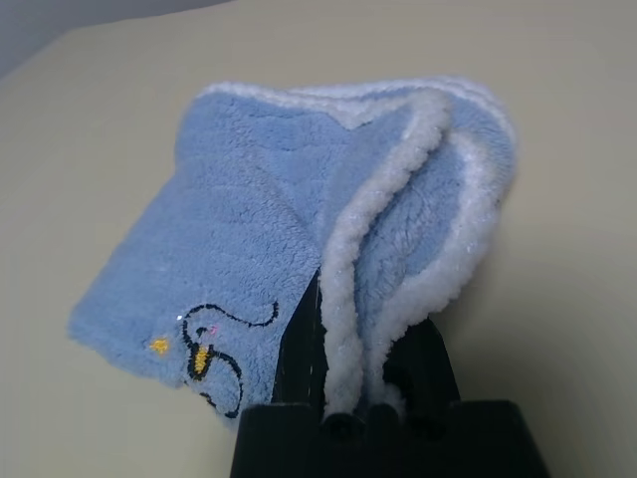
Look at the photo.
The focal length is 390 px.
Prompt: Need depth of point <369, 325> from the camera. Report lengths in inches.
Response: 3.6in.

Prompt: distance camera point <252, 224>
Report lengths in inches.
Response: Maybe 5.7in.

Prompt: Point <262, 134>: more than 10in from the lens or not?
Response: No

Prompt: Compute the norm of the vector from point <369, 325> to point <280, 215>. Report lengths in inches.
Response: It's about 2.5in.

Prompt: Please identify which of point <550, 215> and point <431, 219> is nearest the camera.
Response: Point <431, 219> is closer.

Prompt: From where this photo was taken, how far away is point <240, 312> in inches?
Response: The depth is 5.2in.

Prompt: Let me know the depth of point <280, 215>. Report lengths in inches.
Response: It's roughly 5.6in from the lens.

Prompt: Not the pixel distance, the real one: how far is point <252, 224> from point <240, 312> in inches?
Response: roughly 1.3in

